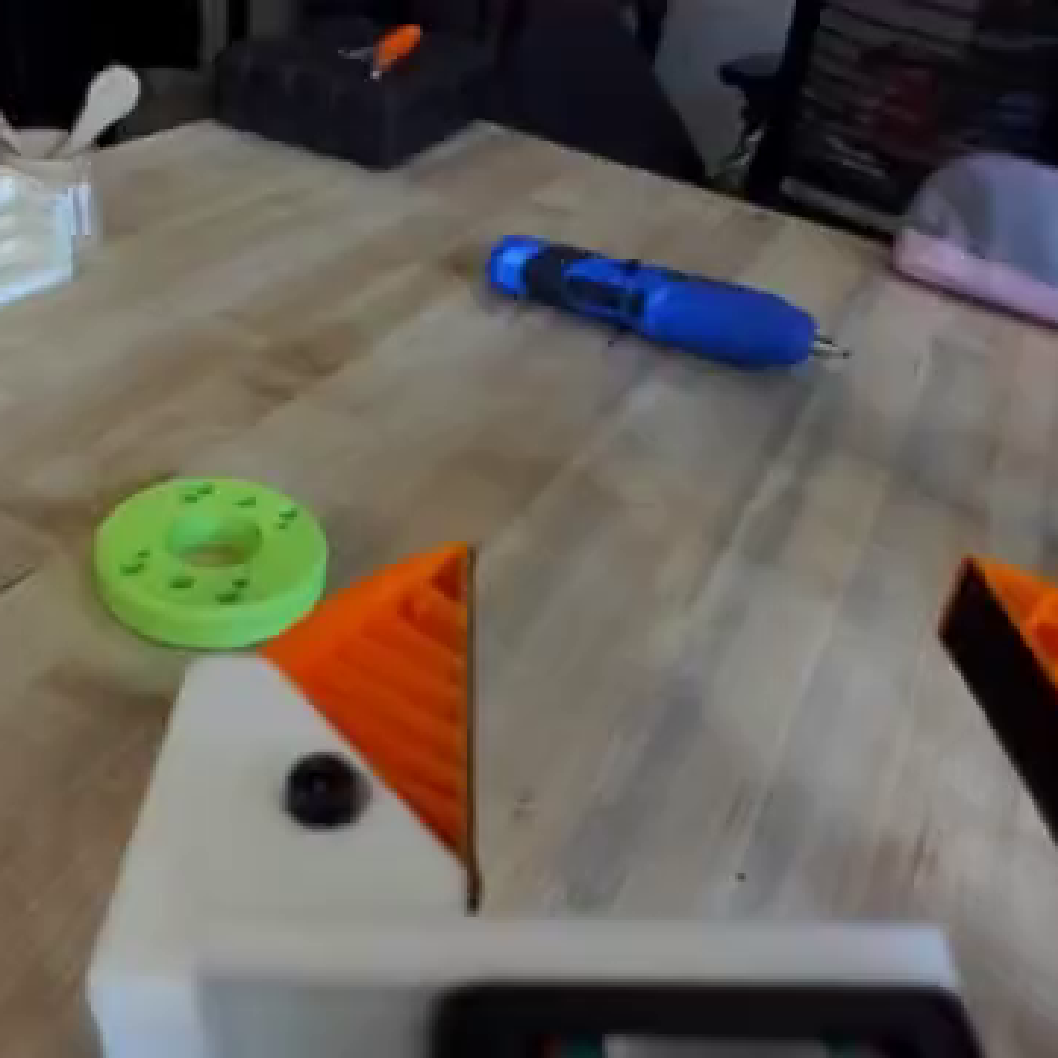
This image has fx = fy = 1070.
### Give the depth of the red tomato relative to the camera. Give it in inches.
This image doesn't seem to have a red tomato in it.

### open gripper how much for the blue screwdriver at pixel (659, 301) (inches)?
I'd estimate 1.7 inches.

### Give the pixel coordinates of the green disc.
(210, 559)

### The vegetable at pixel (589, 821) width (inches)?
I can't see the vegetable here.

